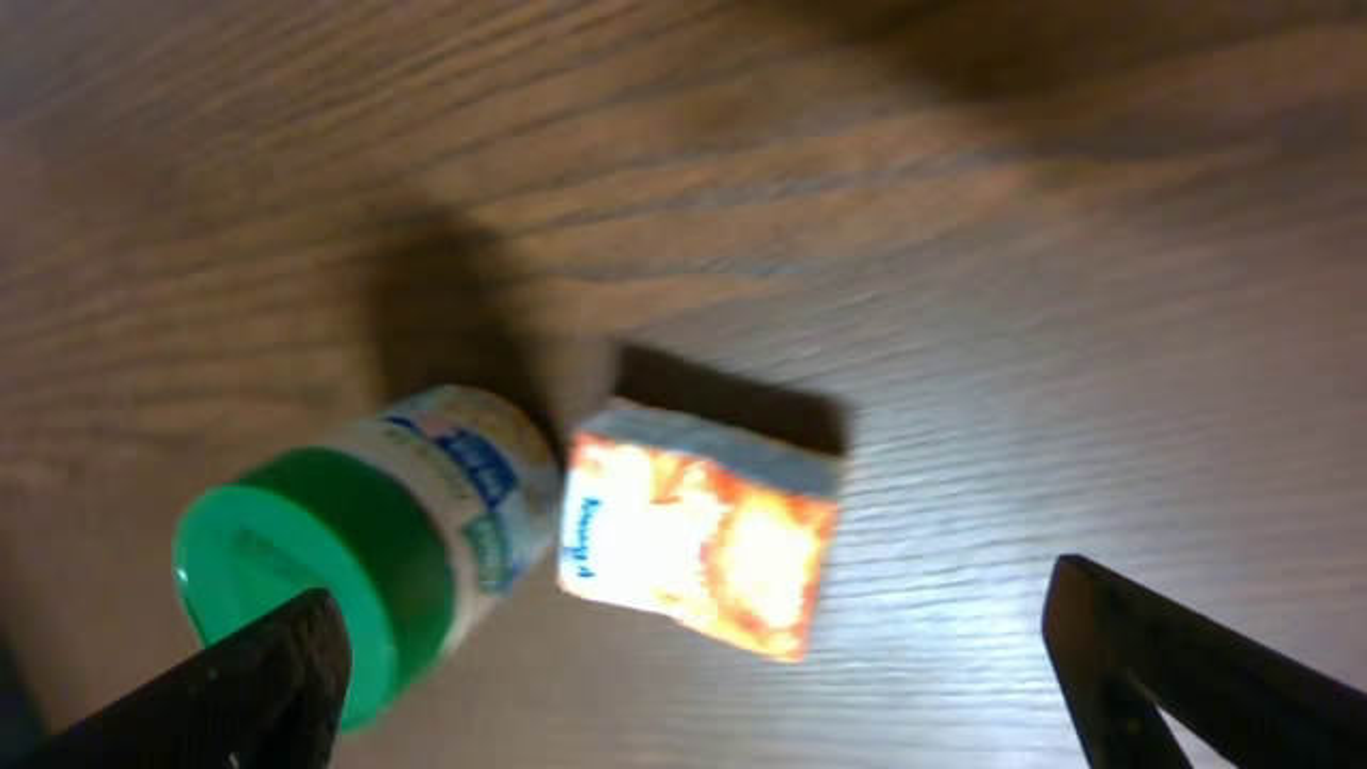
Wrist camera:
[request] How far is the packet at pixel x=699, y=500 from where the picture was taken?
Options: 34.3 cm | 17.5 cm
[reply] 17.5 cm
[request] What would you say the width of the packet at pixel x=699, y=500 is?
Options: 3.5 cm | 1.8 cm | 6.8 cm | 1.0 cm
[reply] 6.8 cm
